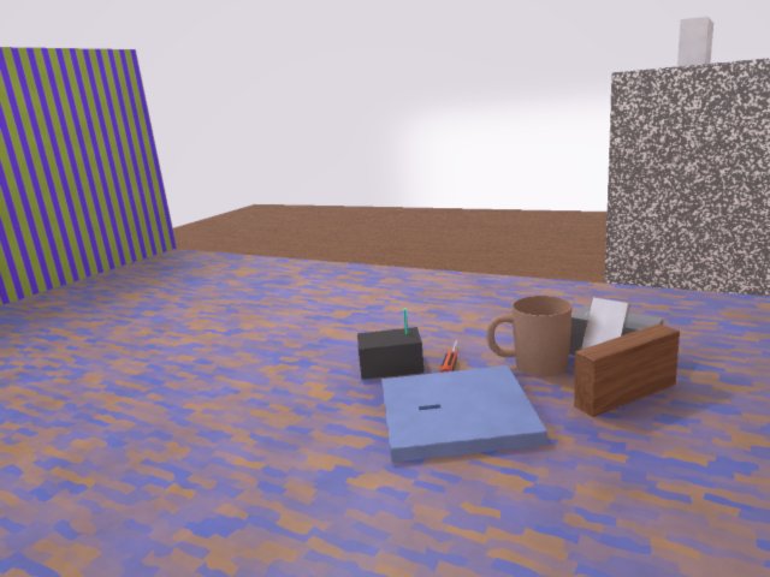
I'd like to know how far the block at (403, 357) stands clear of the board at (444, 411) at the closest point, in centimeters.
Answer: about 4 centimeters
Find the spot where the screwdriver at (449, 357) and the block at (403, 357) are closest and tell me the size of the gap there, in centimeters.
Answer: about 2 centimeters
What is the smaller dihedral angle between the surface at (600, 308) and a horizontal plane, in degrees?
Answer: about 61°
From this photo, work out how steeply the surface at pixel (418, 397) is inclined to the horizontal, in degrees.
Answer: about 0°
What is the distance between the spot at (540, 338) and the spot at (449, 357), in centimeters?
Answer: about 12 centimeters
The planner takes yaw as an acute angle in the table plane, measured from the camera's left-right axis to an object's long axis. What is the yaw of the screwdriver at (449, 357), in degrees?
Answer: about 75°
